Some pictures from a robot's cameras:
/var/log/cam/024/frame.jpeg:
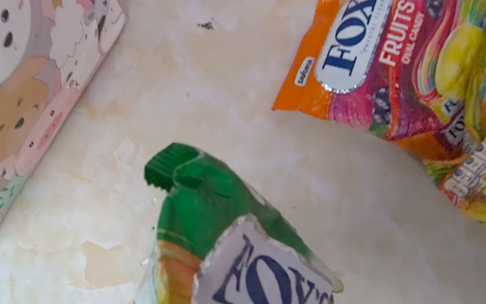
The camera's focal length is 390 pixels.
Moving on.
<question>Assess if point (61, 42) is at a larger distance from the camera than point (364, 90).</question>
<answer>No.</answer>
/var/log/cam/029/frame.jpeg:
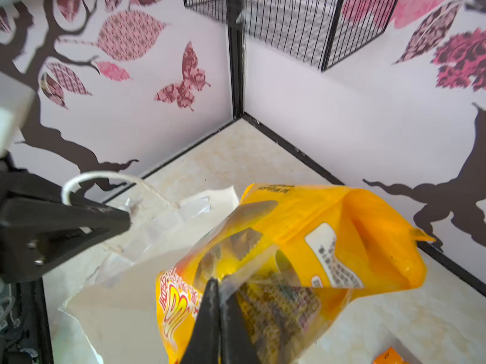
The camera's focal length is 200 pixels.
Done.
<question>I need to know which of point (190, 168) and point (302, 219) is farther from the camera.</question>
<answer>point (190, 168)</answer>
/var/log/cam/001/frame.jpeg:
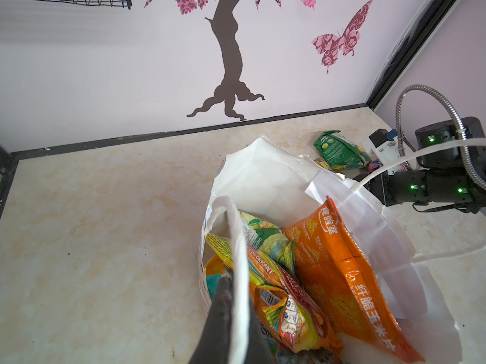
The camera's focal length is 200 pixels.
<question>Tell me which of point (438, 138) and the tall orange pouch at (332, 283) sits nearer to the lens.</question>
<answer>tall orange pouch at (332, 283)</answer>
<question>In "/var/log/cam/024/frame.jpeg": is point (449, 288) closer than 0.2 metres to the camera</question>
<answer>No.</answer>
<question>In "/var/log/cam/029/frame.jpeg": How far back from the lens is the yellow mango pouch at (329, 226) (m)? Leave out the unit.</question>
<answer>0.122</answer>
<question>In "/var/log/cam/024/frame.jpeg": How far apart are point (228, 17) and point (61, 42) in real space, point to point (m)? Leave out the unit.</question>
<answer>0.149</answer>
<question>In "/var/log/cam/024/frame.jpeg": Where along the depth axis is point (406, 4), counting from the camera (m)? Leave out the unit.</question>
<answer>0.287</answer>
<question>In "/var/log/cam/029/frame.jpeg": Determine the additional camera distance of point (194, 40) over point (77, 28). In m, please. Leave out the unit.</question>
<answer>0.170</answer>
